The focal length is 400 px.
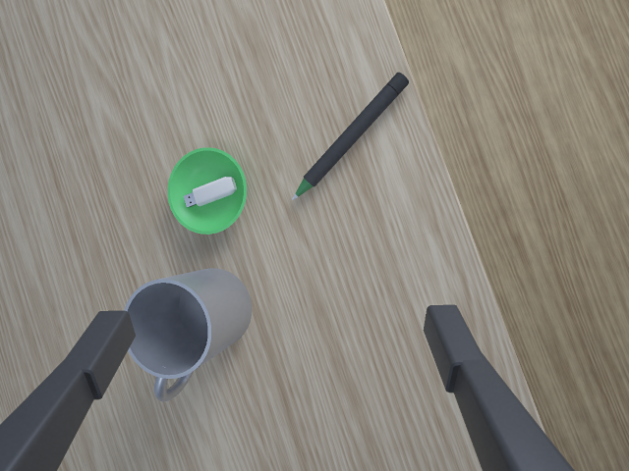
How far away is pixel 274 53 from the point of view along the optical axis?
37.9cm

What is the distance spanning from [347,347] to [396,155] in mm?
183

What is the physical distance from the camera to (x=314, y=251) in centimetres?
37.5

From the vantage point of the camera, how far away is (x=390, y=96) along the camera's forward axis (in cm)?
34.3

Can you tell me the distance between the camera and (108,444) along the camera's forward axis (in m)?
0.430

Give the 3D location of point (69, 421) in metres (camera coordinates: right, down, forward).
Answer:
(-0.056, 0.043, 0.091)

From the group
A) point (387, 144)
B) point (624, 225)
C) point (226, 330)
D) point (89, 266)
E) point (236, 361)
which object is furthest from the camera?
point (624, 225)

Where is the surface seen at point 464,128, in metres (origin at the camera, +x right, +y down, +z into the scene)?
(0.465, -0.334, 1.228)

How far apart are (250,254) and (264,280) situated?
0.029m

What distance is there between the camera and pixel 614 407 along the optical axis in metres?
1.155

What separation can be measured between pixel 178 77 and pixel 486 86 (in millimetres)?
1087

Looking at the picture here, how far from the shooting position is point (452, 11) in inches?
48.33

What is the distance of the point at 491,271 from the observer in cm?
122.0

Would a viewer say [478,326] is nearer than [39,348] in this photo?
Yes

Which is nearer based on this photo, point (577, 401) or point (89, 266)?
point (89, 266)

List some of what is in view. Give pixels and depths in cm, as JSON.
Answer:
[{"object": "mug", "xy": [184, 324], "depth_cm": 40.2}, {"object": "bowl", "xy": [200, 175], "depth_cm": 39.4}, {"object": "marker", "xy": [353, 132], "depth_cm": 35.0}, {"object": "plug", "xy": [210, 192], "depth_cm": 38.0}]

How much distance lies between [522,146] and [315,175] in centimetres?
106.4

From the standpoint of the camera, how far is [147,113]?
410 millimetres
